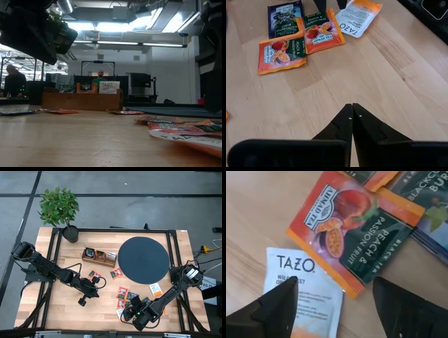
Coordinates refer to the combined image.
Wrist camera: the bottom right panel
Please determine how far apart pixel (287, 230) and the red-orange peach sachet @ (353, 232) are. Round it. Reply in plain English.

Looks like 2 inches.

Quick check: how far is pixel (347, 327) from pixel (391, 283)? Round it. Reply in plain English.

Roughly 2 inches in a straight line.

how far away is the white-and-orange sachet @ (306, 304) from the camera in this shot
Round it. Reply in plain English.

Somewhere near 5 inches.

